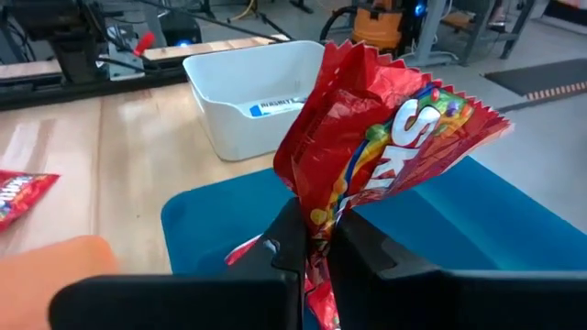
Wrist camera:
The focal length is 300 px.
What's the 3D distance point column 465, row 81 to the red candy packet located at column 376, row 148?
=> About 2914 millimetres.
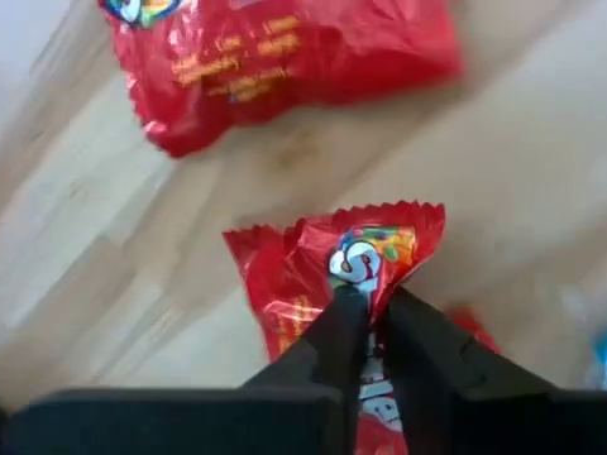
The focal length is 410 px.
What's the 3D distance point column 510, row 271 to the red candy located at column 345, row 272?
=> About 46 millimetres.
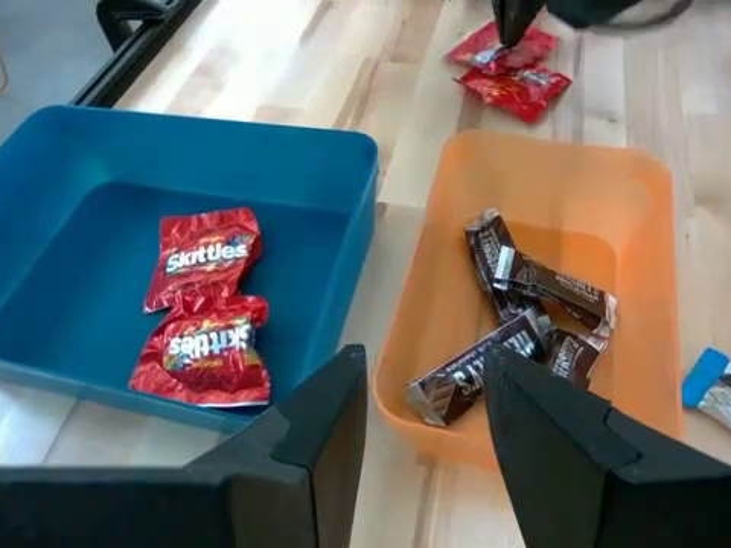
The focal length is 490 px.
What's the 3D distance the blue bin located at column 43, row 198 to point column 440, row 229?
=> About 289 millimetres.
